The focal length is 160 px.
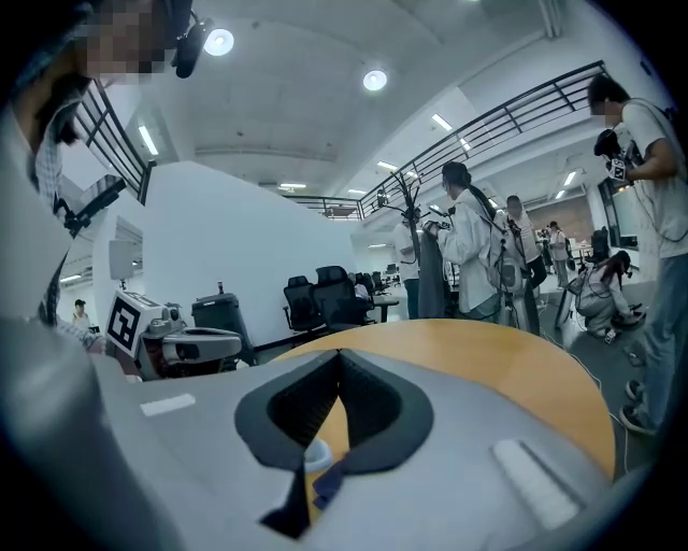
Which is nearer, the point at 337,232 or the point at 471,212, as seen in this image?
the point at 471,212

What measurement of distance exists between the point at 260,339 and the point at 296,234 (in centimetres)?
184.8

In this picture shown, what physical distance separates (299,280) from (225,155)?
4.91 meters

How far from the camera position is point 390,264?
717.8 centimetres

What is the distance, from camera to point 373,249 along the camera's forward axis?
264.24 inches

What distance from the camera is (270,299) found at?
2387mm

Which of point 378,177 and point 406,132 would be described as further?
point 378,177

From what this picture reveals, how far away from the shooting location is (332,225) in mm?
3190

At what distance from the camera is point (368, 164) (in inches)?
204.97

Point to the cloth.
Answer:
[326, 482]

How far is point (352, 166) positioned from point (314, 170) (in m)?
1.48

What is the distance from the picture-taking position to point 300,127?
3538 millimetres

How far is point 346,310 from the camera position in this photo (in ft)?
4.68

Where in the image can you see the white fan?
(317, 456)

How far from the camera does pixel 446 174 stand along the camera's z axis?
85.4cm

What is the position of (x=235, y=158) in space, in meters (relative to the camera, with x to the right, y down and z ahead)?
(-3.442, -3.588, 3.991)

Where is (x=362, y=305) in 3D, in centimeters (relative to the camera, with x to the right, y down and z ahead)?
(30.7, 54.2, 247.1)

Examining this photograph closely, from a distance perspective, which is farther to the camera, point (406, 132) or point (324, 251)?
point (406, 132)

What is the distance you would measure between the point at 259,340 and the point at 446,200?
447.0 cm
